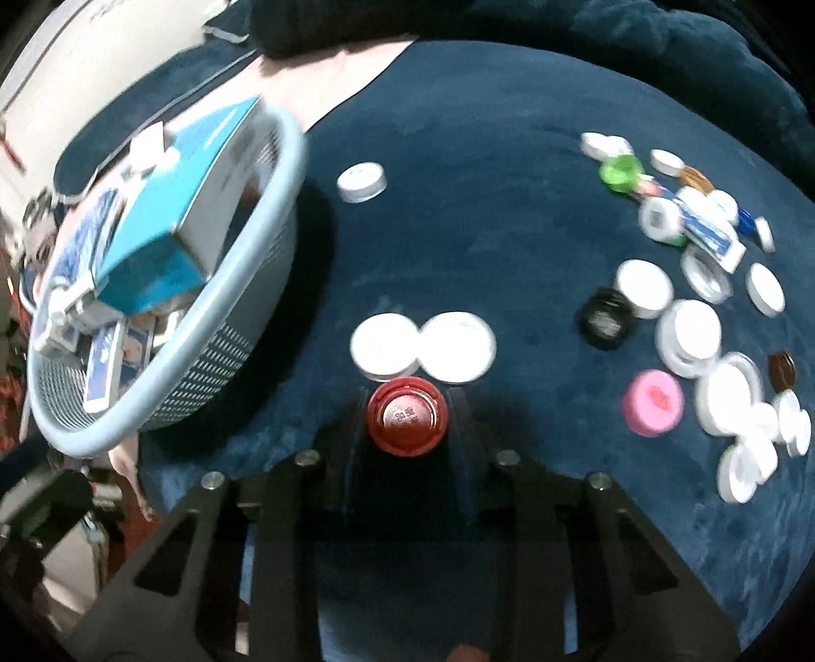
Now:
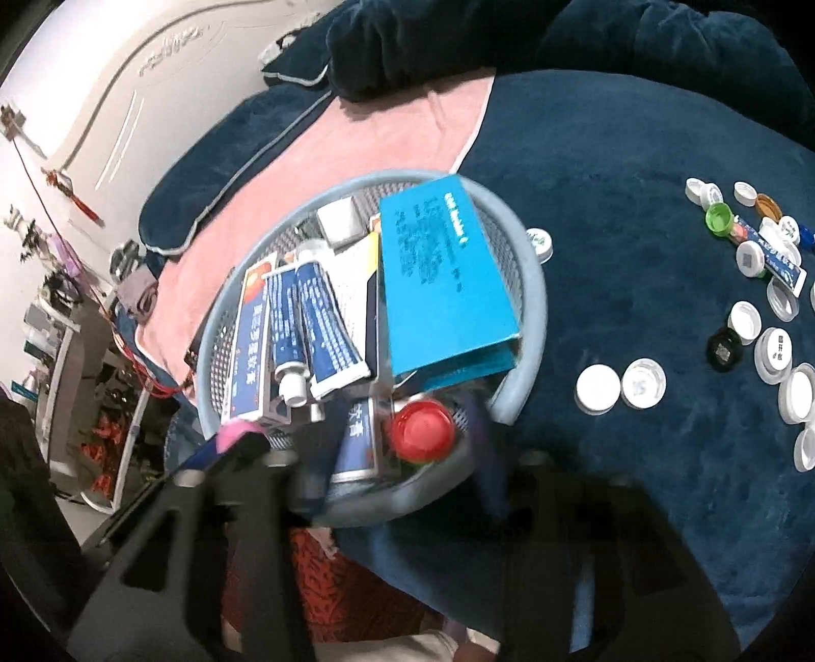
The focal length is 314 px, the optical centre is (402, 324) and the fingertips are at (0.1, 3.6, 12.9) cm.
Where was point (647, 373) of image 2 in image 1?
[464, 333]
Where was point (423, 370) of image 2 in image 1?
[117, 279]
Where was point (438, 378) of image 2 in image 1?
[143, 294]
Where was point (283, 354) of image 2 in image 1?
[59, 272]
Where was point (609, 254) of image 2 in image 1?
[460, 195]
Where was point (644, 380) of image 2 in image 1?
[457, 342]
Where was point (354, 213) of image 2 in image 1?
[165, 139]
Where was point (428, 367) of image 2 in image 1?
[116, 273]
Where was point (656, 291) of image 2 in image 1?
[512, 237]
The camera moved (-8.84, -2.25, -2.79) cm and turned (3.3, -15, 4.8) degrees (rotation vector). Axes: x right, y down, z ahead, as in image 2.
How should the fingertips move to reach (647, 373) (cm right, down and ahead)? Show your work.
Match in image 1: (464, 333)
Lens distortion: too large to triangulate
Depth ≈ 14.6 cm
Right of the camera ≈ 14.9 cm
Down from the camera ≈ 3.0 cm
From the fingertips = (right, down, depth) − fingertips = (14.9, 3.0, 14.6) − (0.1, 3.6, 12.9) = (14.8, -0.6, 1.7) cm
Between the fingers? no
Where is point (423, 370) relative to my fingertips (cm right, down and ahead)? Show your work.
Match in image 1: (117, 279)
Lens distortion: too large to triangulate
Depth ≈ 12.7 cm
Right of the camera = (x − centre x) × depth / focal length = (423 − 402) × 12.7 / 314 = 0.8 cm
Down from the camera = (y − centre y) × depth / focal length = (370 − 324) × 12.7 / 314 = 1.9 cm
From the fingertips = (right, down, depth) − fingertips = (0.8, 1.9, 12.7) − (0.1, 3.6, 12.9) = (0.7, -1.7, -0.2) cm
Between the fingers? maybe
